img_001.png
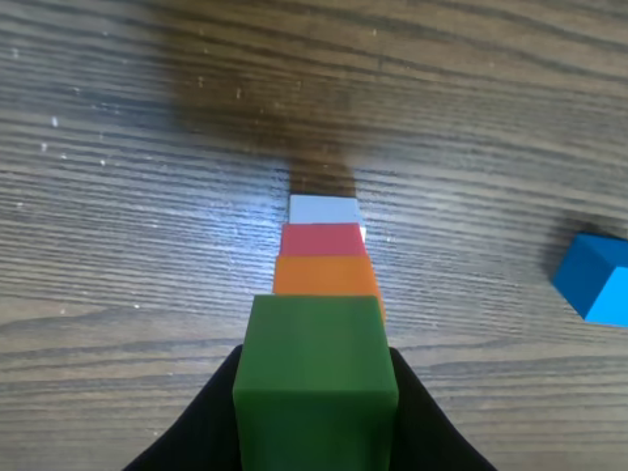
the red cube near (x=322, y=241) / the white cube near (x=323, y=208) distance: 3.4cm
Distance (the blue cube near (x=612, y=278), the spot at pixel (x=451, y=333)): 6.9cm
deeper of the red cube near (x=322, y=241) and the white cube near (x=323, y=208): the white cube
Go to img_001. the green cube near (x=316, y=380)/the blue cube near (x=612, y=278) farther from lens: the blue cube
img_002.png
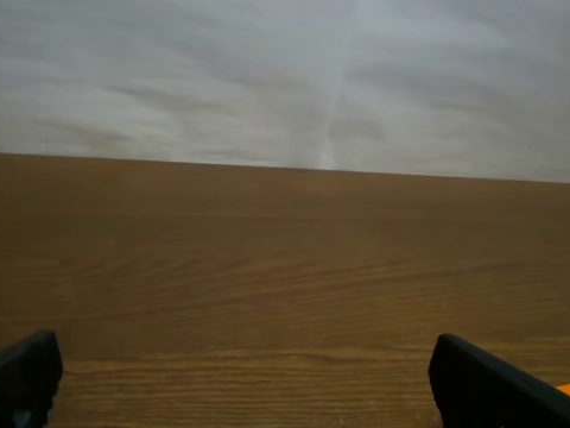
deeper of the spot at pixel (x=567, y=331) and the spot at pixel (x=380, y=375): the spot at pixel (x=567, y=331)
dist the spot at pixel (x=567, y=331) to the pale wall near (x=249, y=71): 49.3cm
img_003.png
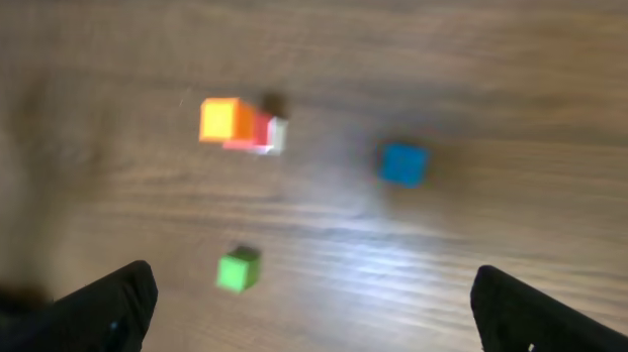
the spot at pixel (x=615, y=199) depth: 21.8cm
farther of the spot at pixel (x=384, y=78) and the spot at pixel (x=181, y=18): the spot at pixel (x=181, y=18)
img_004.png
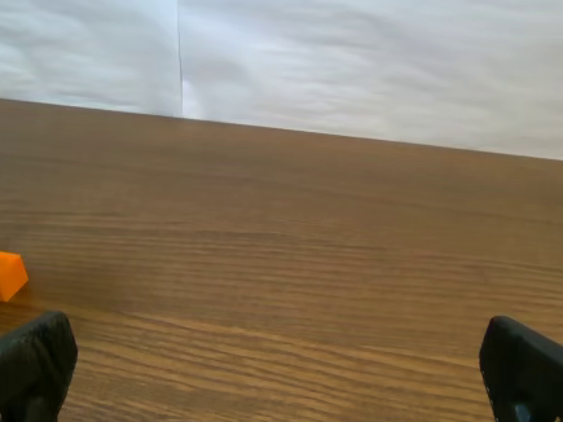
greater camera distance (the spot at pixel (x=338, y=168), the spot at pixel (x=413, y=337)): the spot at pixel (x=338, y=168)
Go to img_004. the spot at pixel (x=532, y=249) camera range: 42.1cm
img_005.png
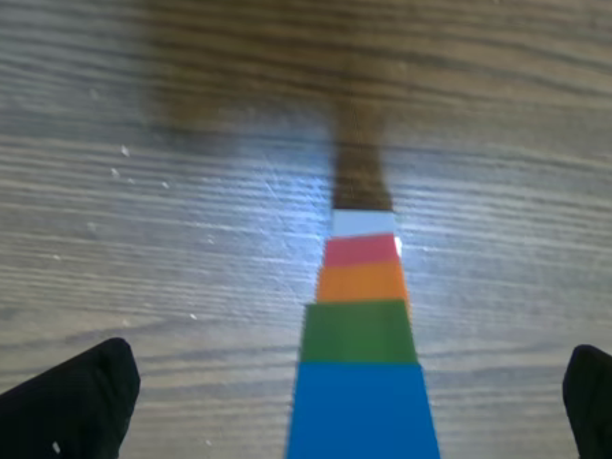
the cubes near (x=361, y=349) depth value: 10.1cm
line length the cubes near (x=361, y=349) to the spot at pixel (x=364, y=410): 1.5cm
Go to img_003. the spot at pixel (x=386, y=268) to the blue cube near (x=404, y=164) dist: 8.6cm
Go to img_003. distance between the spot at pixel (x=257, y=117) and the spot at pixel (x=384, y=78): 11.0cm
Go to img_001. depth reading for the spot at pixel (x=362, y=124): 15.4cm
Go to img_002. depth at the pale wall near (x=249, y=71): 57.0cm
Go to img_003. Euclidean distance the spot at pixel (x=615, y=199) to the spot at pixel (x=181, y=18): 40.3cm
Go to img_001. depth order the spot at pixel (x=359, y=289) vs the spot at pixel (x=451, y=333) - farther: the spot at pixel (x=451, y=333)
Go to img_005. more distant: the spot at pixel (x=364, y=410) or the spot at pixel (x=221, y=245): the spot at pixel (x=221, y=245)
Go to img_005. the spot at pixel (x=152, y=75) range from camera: 17.4cm
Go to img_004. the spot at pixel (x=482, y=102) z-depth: 56.6cm
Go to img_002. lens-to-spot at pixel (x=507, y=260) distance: 51.8cm
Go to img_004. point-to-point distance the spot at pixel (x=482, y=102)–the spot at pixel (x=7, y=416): 61.0cm
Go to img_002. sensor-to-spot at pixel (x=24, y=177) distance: 48.3cm
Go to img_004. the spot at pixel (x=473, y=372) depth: 29.6cm
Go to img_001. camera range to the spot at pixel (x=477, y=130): 15.6cm
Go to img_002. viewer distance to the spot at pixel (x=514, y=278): 48.4cm
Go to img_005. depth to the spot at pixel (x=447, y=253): 19.3cm
